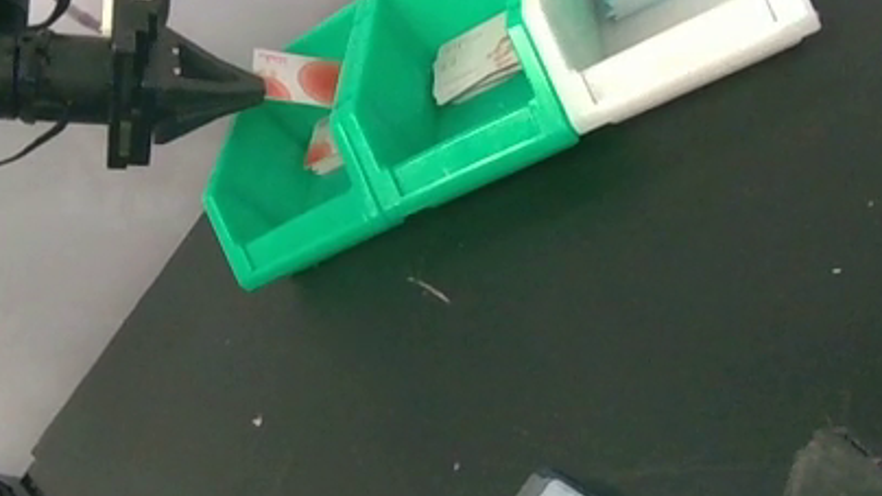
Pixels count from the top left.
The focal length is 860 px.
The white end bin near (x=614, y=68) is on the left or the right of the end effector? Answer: right
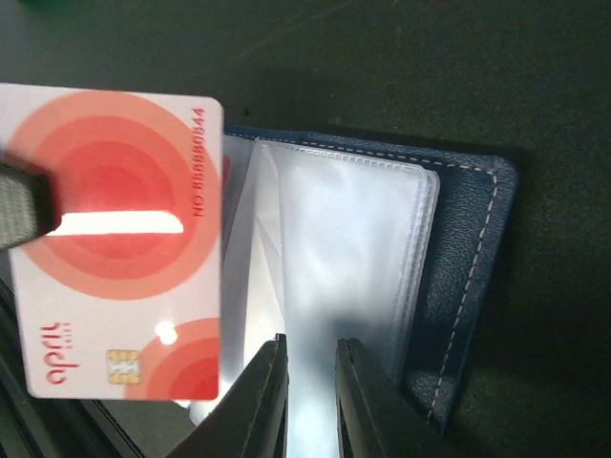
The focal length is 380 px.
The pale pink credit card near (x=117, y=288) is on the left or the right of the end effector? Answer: left
